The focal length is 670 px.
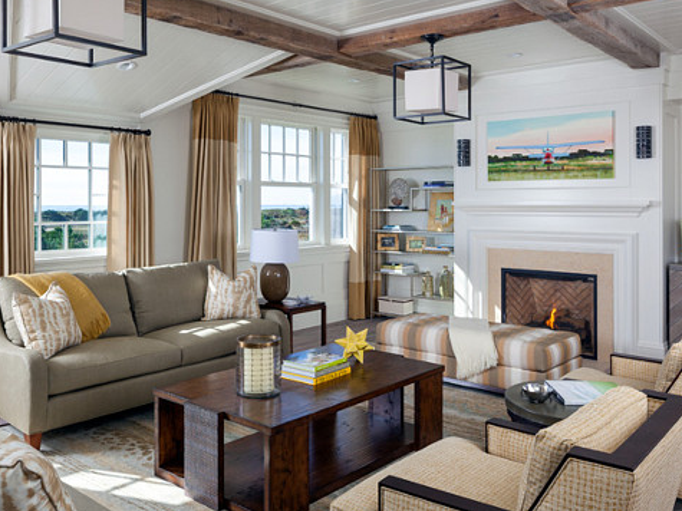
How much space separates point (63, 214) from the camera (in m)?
5.13

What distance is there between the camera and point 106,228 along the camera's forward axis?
5297mm

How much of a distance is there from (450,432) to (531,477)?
87.0 inches

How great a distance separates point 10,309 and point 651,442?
3407mm

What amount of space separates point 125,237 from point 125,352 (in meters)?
1.57

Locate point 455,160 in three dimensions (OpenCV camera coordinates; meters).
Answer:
(1.10, -0.91, 6.49)

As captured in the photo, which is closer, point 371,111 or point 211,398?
point 211,398

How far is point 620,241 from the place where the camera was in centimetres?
554

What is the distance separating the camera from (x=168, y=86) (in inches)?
200

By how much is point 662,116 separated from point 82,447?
4807 millimetres

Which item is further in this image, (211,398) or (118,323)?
(118,323)

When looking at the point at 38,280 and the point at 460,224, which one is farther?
the point at 460,224

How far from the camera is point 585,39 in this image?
14.4 ft

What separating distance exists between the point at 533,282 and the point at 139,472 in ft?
13.1

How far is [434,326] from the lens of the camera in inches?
189

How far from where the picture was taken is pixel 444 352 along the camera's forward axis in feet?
15.3

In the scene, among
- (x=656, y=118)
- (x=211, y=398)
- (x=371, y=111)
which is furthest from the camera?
(x=371, y=111)

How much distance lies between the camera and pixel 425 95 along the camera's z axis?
412cm

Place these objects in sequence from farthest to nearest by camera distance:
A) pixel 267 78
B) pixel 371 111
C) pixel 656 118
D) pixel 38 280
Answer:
pixel 371 111
pixel 267 78
pixel 656 118
pixel 38 280

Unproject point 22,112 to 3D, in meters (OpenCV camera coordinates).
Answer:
(-2.23, -1.00, 4.64)

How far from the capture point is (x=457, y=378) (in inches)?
181

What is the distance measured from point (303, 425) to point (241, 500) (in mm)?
448

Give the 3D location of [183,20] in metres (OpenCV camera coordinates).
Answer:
(-0.87, -1.29, 3.69)
